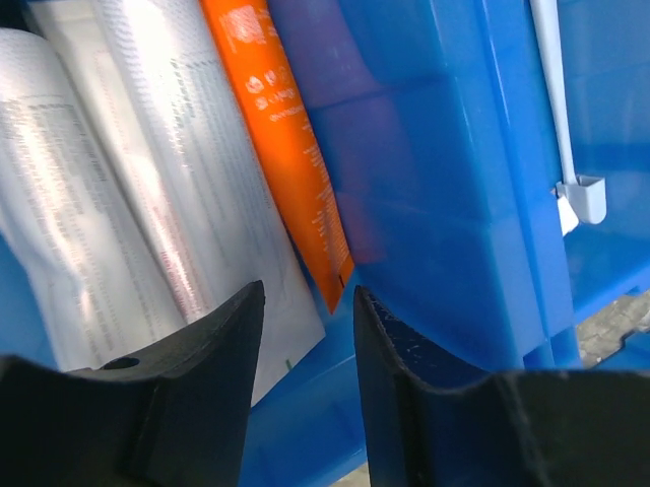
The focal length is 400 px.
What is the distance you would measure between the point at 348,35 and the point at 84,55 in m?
0.096

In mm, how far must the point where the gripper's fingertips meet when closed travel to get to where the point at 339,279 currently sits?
38

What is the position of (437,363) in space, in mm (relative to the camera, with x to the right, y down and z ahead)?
(22, 23, 76)

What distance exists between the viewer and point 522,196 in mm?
94

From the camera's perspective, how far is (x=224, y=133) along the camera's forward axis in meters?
0.144

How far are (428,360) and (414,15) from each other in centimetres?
7.2

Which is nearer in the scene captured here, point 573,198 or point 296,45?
point 296,45

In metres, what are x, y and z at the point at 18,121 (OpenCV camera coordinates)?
(-0.091, -0.037, 0.118)

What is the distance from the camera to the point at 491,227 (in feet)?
0.314

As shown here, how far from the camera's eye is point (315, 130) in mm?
166

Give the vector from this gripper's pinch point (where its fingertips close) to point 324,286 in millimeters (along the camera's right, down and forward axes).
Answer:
(6, 0, 27)

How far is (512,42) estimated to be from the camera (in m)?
0.084

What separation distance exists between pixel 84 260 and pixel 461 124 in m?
0.119

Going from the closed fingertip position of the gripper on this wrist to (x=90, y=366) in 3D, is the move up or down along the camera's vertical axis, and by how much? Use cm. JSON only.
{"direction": "down", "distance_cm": 2.2}

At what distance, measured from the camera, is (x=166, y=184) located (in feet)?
0.487

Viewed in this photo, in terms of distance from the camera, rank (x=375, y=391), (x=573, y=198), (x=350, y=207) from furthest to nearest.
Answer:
(x=573, y=198)
(x=350, y=207)
(x=375, y=391)

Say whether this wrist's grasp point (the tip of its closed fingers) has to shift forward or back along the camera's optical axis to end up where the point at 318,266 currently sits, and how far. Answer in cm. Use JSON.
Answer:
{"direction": "forward", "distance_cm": 2.4}

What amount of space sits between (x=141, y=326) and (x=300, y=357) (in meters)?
0.070

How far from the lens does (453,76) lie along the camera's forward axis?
0.084m

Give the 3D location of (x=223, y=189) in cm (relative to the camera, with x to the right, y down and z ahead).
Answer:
(-3.7, -2.1, 14.8)

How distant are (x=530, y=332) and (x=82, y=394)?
10.5 centimetres

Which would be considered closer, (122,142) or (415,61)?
(415,61)

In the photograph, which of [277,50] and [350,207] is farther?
[350,207]

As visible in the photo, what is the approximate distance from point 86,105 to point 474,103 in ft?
0.422

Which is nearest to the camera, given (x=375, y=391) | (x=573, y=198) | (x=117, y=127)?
(x=375, y=391)

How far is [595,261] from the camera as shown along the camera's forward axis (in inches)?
8.66

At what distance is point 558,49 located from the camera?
0.208m
